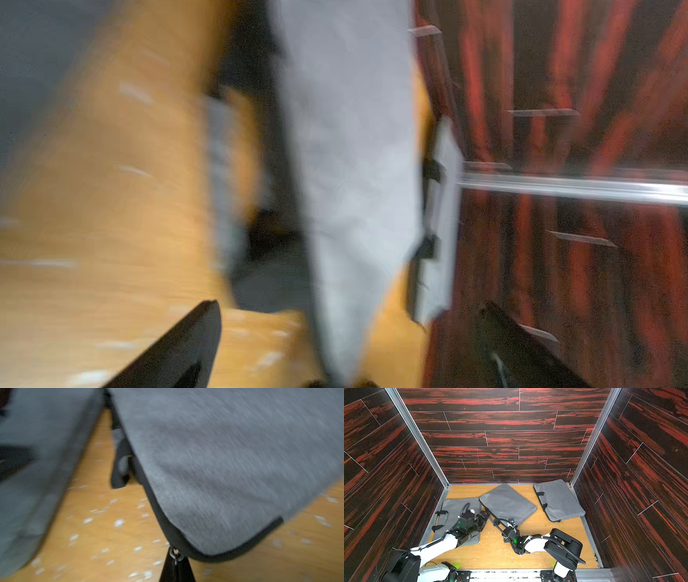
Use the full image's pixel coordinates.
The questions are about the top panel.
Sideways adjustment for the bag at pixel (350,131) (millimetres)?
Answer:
Right by 14 millimetres.
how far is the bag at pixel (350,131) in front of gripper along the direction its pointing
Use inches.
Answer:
6.3 inches.
